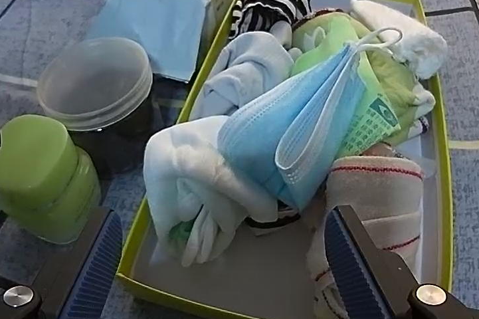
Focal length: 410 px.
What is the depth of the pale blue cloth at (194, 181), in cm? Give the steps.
True size ≈ 6.4 cm
Opposite edges: (165, 129), (229, 243)
Apparent size = √((229 - 165)² + (243 - 129)²) = 131 px
Depth = focal length · true size / apparent size = 410 · 6.4 / 131 = 20.0 cm
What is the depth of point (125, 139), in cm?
23.2
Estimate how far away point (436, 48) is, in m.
0.238
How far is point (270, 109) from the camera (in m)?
0.195
